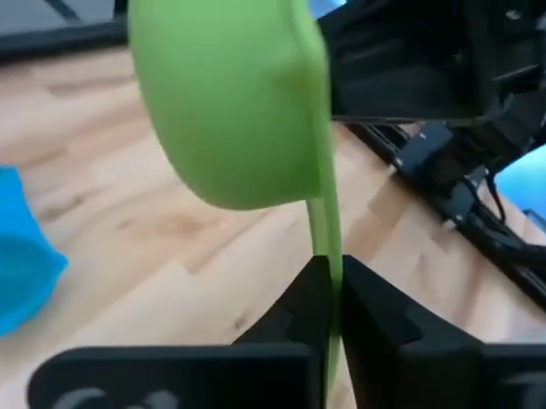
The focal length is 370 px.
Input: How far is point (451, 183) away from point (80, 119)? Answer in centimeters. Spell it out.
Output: Forty-six centimetres.
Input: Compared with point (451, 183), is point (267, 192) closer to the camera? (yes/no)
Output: Yes.
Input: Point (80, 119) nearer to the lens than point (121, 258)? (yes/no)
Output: No.
